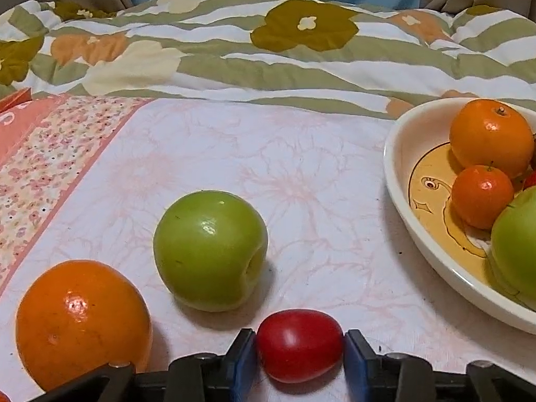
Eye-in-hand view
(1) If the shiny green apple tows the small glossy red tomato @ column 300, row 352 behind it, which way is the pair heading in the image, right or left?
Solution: left
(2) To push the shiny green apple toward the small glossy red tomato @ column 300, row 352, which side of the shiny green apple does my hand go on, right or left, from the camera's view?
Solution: left
